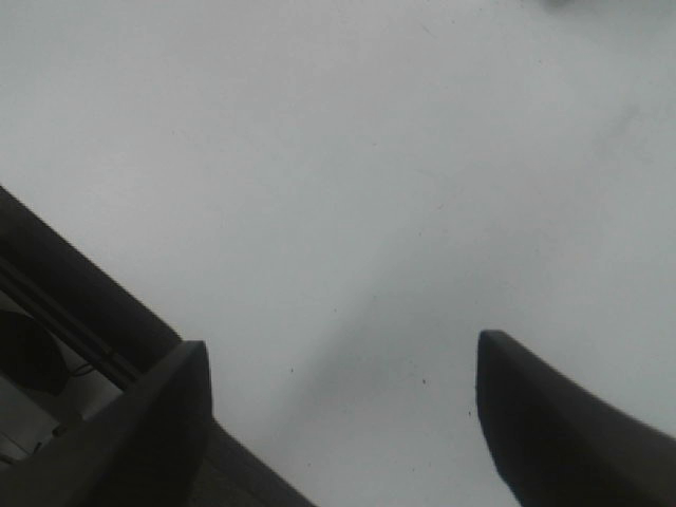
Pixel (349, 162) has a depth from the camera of 331 millimeters.
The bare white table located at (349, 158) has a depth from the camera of 331 millimeters.
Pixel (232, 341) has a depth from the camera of 312 millimeters.
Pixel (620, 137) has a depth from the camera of 361 millimeters.
